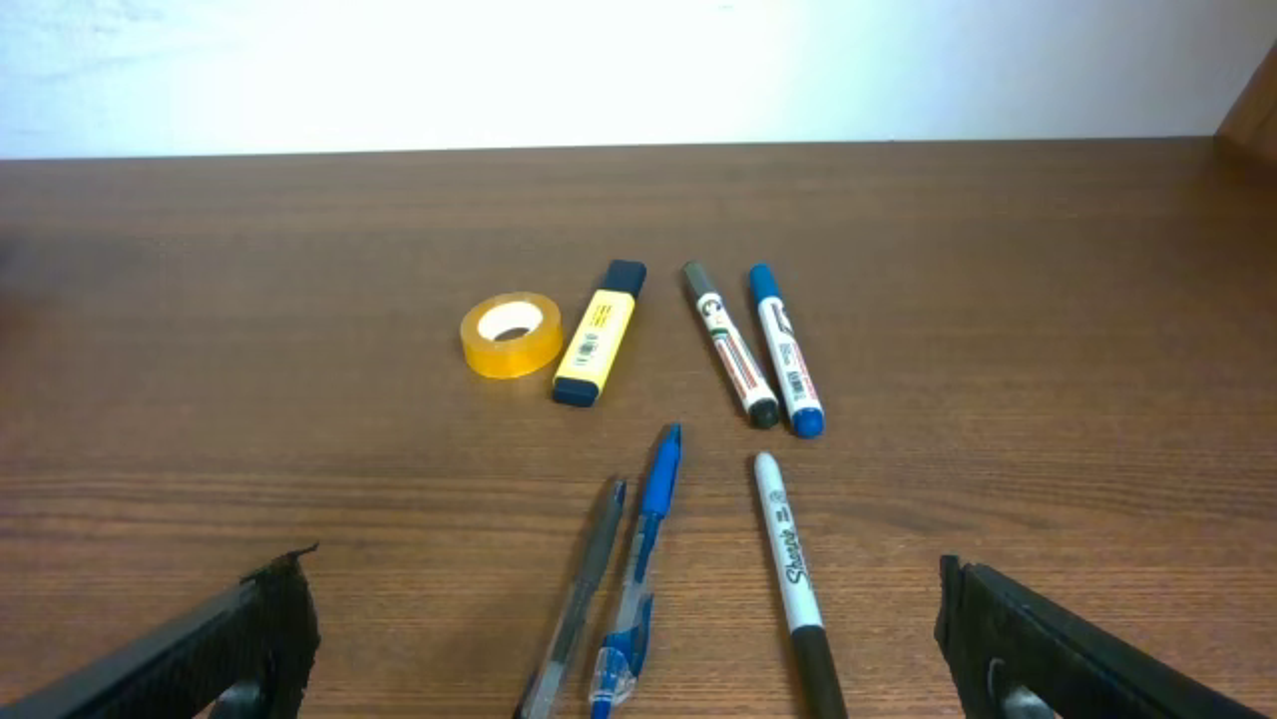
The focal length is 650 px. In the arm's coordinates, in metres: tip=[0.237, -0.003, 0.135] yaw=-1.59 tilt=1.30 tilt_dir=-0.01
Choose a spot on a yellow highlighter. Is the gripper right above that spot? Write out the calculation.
Yellow highlighter: at (595, 340)
Spot straight below the gripper: below the image
Error right in the image ≈ -0.024 m
Error up in the image ≈ 0.226 m
Image right, in the arm's axes = (cos(yaw), sin(yaw)) = (cos(-1.59), sin(-1.59)) = (-0.019, -1.000)
Image up, in the arm's axes = (-sin(yaw), cos(yaw)) = (1.000, -0.019)
Move = error right × image right + error up × image up = -0.024 × (-0.019, -1.000) + 0.226 × (1.000, -0.019) = (0.226, 0.020) m
New position = tip + move = (0.237, -0.003) + (0.226, 0.020) = (0.463, 0.017) m
Distance to move = √(0.226² + 0.020²) = 0.227 m
Lined up (within 0.02 m)? 0.227 ≥ 0.02, so no
